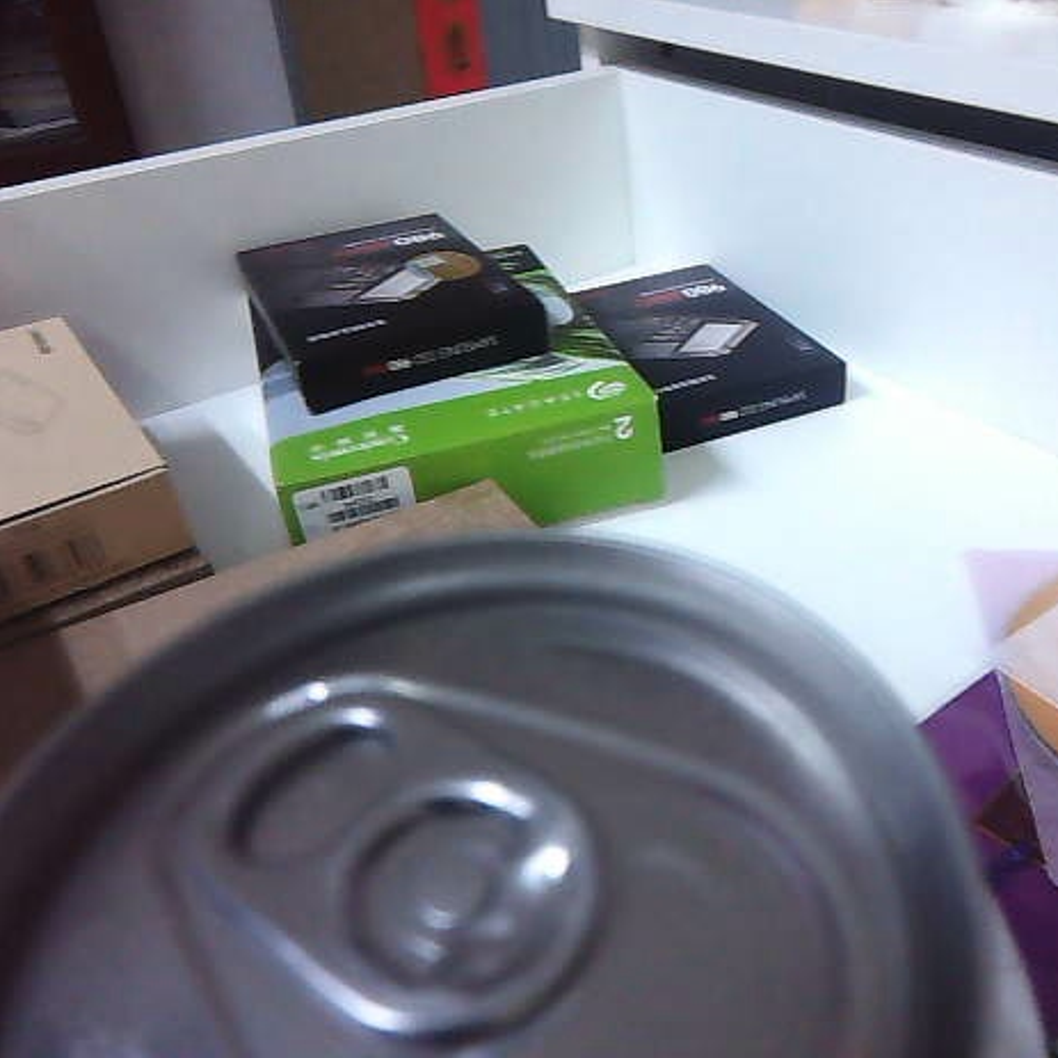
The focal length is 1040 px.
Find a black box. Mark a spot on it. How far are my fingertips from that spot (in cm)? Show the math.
Where the fingertips would meet: pixel (569, 910), depth ≈ 9.6 cm
Black box: pixel (396, 305), depth ≈ 42.0 cm
Forward = object depth − fingertip depth = 42.0 − 9.6 = 32.4 cm
Right of the fingertips ≈ -10.0 cm
Down from the fingertips ≈ -11.8 cm
Total distance = √(forward² + right² + down²) = √(32.4² + (-10.0)² + (-11.8)²) = 35.9 cm
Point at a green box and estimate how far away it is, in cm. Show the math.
Pixel: (558, 423)
Opposite edges: (268, 415), (635, 373)
Span in pixels = √((635 − 268)² + (415 − 373)²) = 369 px
Physical span ≈ 14.0 cm
Distance = focal length × physical span / span in pixels = 1040 × 14.0 / 369 = 39.5 cm
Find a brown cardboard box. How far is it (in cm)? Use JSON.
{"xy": [46, 487], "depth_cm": 32.2}
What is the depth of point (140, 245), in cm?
46.3
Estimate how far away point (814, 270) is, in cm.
49.7
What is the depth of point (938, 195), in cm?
42.2
